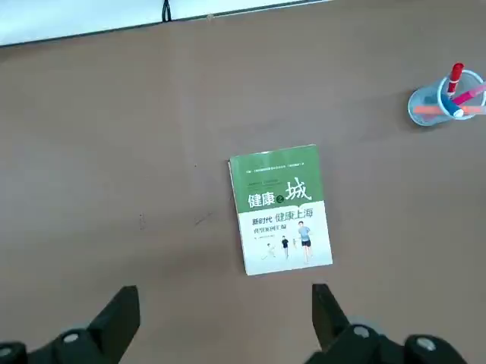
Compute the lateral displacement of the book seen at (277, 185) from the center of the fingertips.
right by 7.3 centimeters

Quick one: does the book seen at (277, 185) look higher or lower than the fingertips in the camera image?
higher

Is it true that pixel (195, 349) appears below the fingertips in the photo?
yes

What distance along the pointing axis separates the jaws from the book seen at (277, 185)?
43.0 centimeters

